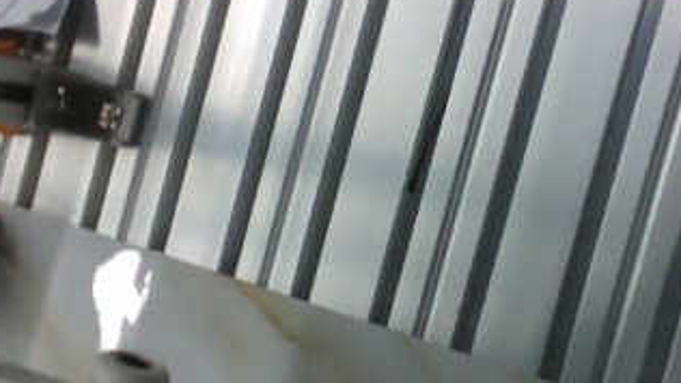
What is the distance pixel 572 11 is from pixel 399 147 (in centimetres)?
9.7

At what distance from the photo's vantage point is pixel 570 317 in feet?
1.361

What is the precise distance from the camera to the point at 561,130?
418 millimetres

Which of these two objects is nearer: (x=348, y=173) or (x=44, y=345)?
(x=348, y=173)

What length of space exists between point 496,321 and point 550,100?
100 mm

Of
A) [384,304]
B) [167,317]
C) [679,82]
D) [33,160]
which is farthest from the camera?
[33,160]

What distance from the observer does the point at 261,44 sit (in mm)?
471

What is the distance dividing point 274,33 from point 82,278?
0.516 feet

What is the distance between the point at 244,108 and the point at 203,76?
0.029 m

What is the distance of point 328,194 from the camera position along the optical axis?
458 mm

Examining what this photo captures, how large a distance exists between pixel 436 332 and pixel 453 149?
0.271 ft

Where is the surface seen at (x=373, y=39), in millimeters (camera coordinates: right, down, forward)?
(16, -71, 454)

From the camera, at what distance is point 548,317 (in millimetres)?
416

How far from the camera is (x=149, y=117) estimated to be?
0.491 m

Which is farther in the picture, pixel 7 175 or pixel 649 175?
pixel 7 175

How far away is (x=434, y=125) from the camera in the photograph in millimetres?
444

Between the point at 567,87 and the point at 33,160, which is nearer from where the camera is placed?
the point at 567,87

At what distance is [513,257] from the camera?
42.3cm

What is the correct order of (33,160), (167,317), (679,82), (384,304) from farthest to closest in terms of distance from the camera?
(33,160) > (167,317) > (384,304) > (679,82)

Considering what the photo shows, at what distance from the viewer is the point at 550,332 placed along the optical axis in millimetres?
417

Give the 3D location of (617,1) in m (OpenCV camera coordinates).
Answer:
(0.119, -0.082, 0.411)

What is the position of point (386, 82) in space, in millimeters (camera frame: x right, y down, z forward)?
(21, -50, 447)

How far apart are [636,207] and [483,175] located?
6.7 centimetres
